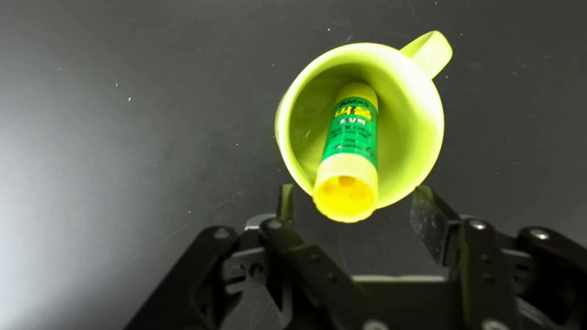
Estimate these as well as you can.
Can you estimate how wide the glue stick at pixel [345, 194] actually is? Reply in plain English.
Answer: It's about 28 mm across.
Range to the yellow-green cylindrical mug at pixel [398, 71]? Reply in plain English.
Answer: That's 179 mm.
